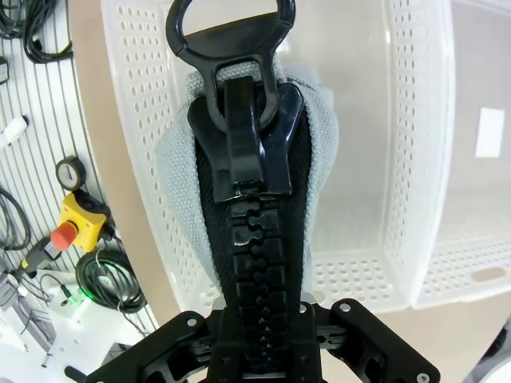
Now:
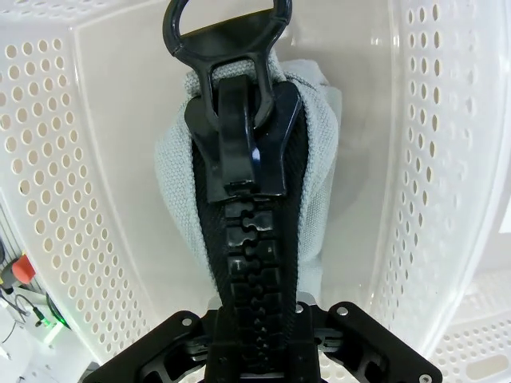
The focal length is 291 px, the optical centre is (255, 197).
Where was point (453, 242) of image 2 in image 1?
[434, 133]
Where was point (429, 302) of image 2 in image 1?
[428, 182]
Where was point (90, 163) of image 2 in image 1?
[172, 106]
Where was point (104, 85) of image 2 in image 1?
hidden
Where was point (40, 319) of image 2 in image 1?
[67, 297]
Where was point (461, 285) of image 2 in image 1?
[445, 158]
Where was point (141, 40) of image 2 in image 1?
[220, 18]
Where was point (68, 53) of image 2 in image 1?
[160, 24]
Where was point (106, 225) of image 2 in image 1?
hidden
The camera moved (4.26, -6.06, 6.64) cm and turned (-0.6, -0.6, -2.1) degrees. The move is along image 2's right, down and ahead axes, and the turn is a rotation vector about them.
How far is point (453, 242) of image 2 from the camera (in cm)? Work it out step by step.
In image 1: (434, 133)
Lens distortion: too large to triangulate
Depth ≈ 10.3 cm
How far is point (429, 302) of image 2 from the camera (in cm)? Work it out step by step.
In image 1: (428, 182)
Lens distortion: too large to triangulate
Depth ≈ 12.1 cm
